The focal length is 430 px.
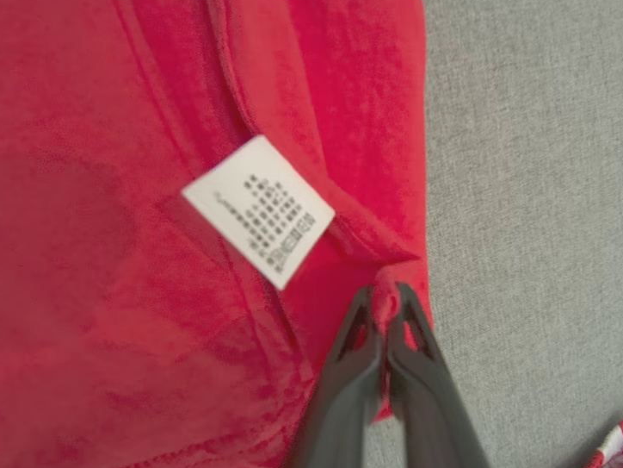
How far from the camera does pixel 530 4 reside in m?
0.156

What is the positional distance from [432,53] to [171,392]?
0.136 metres

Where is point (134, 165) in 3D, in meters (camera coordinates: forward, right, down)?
(0.118, -0.045, -0.017)

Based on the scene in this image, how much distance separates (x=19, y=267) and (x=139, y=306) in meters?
0.029

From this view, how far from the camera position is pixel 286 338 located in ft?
0.430

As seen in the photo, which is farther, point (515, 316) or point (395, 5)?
point (515, 316)

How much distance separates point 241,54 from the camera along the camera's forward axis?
11.8 centimetres

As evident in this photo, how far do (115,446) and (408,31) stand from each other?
14.6 cm

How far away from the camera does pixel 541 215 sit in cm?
17.3

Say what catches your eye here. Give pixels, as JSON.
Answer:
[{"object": "label", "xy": [259, 210]}]

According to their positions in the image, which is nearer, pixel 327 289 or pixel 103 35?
pixel 103 35

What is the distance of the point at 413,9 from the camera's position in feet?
0.412

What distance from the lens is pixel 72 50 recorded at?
110mm

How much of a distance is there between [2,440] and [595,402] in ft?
0.837

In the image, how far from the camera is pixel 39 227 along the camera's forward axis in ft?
0.373

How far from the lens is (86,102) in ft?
0.369

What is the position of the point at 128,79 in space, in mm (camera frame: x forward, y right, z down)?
(113, -45, -38)
